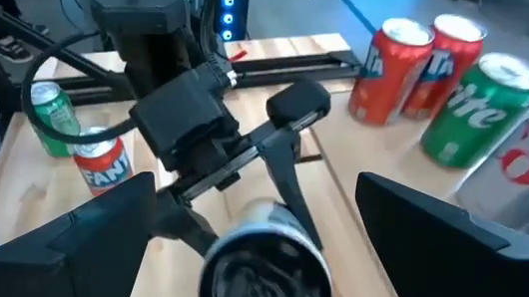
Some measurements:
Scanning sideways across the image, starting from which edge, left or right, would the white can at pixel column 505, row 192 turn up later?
left
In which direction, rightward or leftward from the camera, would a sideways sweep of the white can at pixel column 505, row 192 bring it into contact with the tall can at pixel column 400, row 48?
leftward
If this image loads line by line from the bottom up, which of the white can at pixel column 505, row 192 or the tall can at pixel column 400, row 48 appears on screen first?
the white can
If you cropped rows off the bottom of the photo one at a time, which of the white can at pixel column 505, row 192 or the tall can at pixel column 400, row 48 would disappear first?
the white can
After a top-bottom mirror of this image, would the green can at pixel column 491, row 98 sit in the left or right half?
right
